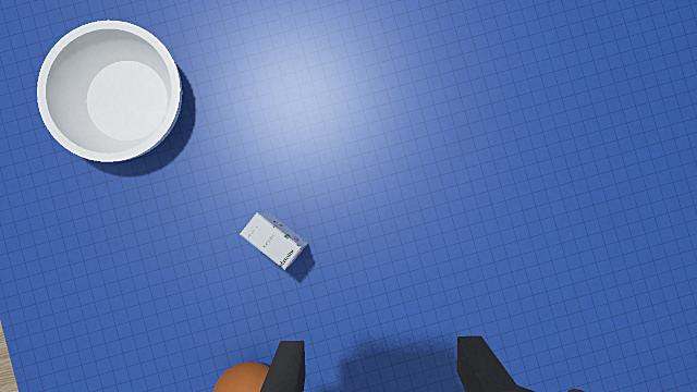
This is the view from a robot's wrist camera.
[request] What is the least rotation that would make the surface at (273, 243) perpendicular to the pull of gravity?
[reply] 0 deg
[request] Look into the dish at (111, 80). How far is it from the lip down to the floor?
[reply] 28 mm
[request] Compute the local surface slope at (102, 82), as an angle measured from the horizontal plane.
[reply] 0 deg
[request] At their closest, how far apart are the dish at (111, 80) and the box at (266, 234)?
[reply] 74 mm
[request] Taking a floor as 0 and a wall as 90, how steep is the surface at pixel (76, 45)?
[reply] 78 deg
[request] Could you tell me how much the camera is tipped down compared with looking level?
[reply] 88 deg
